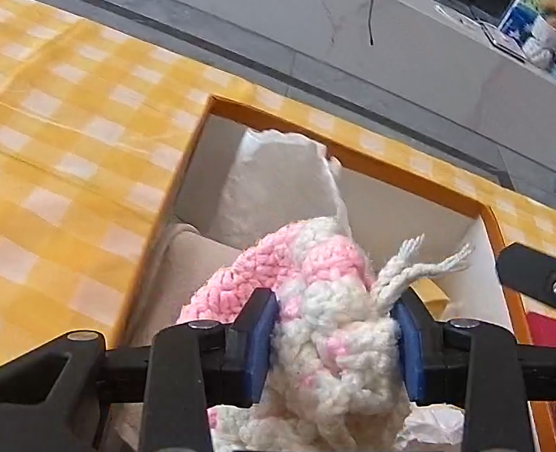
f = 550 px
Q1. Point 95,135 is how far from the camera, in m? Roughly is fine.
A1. 0.44 m.

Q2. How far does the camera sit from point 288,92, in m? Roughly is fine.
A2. 1.49 m.

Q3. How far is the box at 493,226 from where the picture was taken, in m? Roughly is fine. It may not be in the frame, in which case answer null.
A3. 0.35 m.

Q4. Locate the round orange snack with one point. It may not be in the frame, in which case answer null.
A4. null

